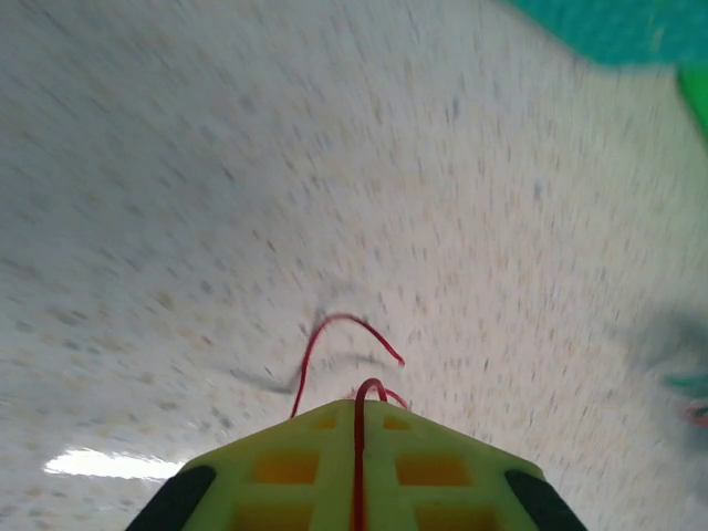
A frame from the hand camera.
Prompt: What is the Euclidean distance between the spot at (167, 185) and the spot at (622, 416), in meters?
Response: It's about 0.287 m.

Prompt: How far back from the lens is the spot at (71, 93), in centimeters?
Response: Estimated at 13.3 cm.

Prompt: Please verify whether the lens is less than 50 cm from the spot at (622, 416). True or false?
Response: true

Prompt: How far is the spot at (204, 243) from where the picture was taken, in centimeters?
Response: Somewhere near 15.3 cm.

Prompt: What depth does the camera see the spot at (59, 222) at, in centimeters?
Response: Around 13.3 cm.

